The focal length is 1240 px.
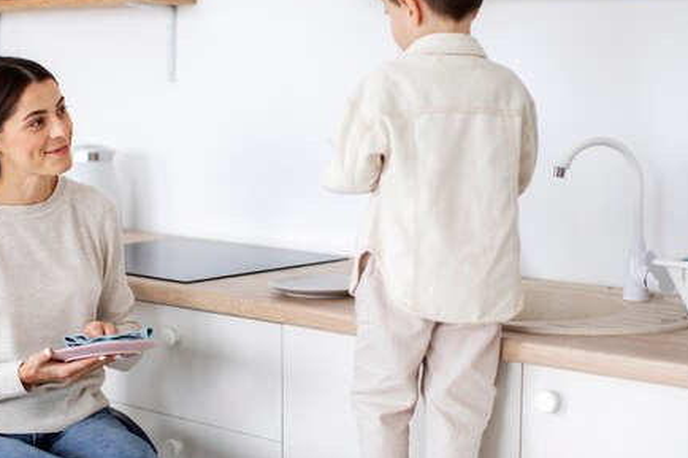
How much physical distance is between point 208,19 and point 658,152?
1.19 m

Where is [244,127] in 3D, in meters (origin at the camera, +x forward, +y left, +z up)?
(2.99, 0.24, 0.24)

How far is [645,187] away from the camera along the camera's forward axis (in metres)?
2.40

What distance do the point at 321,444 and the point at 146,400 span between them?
0.45m

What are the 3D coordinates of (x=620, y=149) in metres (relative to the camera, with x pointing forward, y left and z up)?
(2.26, -0.50, 0.14)

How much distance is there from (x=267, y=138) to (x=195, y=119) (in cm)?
24

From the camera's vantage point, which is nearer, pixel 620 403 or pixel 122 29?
pixel 620 403

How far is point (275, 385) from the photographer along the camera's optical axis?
89.3 inches

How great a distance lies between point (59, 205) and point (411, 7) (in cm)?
75

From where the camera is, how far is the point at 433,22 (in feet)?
6.32

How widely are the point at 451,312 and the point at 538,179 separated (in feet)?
2.37

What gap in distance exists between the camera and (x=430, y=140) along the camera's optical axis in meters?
1.88

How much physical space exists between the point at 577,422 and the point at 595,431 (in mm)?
31

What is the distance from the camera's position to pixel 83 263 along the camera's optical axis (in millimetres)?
2199

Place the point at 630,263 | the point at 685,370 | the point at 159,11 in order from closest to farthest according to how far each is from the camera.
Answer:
1. the point at 685,370
2. the point at 630,263
3. the point at 159,11

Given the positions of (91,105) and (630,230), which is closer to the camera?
(630,230)

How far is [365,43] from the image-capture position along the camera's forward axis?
2.73 metres

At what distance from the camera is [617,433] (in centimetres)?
186

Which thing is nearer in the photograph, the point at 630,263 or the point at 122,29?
the point at 630,263

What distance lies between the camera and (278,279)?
239 cm

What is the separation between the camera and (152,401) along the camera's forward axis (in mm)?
2479

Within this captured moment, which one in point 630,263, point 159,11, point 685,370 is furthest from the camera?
point 159,11

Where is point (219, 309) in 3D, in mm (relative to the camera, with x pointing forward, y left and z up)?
(2323, 233, -151)
